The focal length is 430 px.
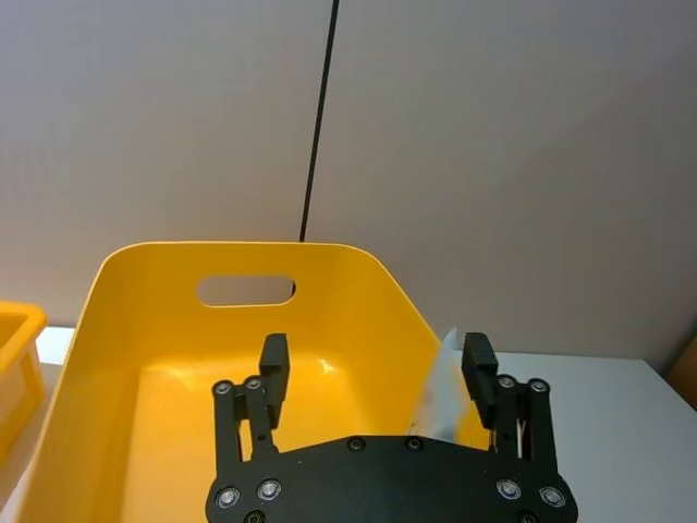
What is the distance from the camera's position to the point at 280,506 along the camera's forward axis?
0.346 ft

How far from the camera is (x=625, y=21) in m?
0.307

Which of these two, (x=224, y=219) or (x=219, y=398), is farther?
(x=224, y=219)

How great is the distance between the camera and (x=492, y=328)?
449mm

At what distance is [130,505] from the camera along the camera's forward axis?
0.265m

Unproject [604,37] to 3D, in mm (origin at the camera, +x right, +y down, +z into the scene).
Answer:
(187, -164, 311)

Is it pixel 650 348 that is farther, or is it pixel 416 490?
pixel 650 348

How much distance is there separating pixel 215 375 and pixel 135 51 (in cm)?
25.3

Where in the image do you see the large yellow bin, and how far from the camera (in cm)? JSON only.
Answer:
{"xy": [136, 320], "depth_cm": 32.1}

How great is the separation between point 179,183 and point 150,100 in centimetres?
6.3

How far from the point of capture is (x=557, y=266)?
1.358 feet

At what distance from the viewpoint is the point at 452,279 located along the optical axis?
16.12 inches

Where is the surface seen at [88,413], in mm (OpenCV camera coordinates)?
(-142, 82, 230)

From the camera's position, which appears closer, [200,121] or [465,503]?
[465,503]

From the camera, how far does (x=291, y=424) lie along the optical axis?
34.6 cm

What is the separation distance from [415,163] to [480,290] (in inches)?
5.91

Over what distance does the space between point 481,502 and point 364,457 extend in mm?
31

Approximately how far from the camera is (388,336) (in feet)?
1.083

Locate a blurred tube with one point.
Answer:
[435,386]
